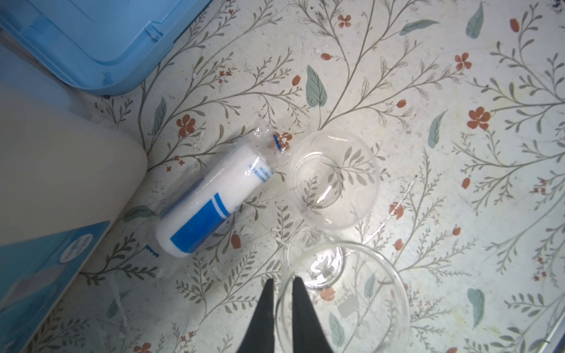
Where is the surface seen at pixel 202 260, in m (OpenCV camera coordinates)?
(-0.062, 0.060, 0.152)

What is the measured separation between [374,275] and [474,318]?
83mm

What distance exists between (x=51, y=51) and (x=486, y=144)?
35.1 centimetres

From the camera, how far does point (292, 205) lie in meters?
0.155

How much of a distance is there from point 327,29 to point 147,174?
7.17 inches

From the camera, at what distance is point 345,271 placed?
15.3cm

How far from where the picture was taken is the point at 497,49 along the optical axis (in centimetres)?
16.4

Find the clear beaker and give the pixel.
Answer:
(351, 306)

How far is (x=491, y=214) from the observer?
15.6cm

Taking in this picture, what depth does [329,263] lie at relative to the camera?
15.3 centimetres

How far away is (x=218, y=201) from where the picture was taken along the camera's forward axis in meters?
0.124

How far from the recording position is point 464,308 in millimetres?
152

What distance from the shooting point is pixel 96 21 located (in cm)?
15.6

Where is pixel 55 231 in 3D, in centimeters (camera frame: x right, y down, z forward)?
(-11.6, 2.6, 10.1)

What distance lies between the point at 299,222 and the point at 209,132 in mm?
97
